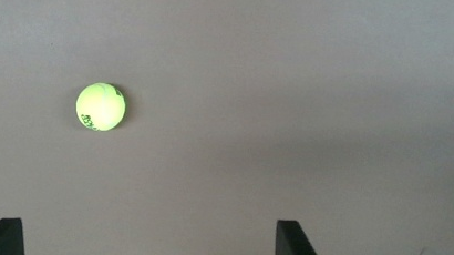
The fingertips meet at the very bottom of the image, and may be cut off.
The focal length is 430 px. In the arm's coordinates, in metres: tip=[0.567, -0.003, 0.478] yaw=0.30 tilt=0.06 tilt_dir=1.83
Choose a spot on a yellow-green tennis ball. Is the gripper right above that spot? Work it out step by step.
Yellow-green tennis ball: pixel (100, 102)
Going straight down, the gripper lands at: (169, 114)
Error right in the picture: about -0.094 m
Error up in the picture: about 0.025 m
Picture right, in the arm's axes = (cos(yaw), sin(yaw)) = (cos(0.30), sin(0.30)) = (0.955, 0.296)
Picture up, in the arm's axes = (-sin(yaw), cos(yaw)) = (-0.296, 0.955)
Move = error right * picture right + error up * picture up = -0.094 * (0.955, 0.296) + 0.025 * (-0.296, 0.955) = (-0.097, -0.004) m
Target = tip + move = (0.567, -0.003) + (-0.097, -0.004) = (0.470, -0.007) m
Length of the move = sqrt((-0.097)^2 + (-0.004)^2) = 0.097 m
Lined up (within 0.02 m)? 0.097 >= 0.02, so no
